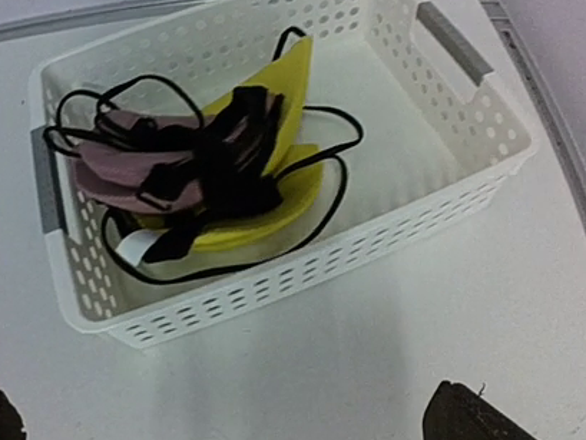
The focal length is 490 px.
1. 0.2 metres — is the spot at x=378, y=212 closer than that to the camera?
no
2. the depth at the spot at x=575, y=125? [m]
Somewhere near 0.396 metres.
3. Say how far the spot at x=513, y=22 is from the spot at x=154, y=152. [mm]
Roughly 428 millimetres.
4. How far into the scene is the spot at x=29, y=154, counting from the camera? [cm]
Roughly 36.9 centimetres.
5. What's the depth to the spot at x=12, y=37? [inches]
17.5 inches or so.
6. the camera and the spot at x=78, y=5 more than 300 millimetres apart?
yes
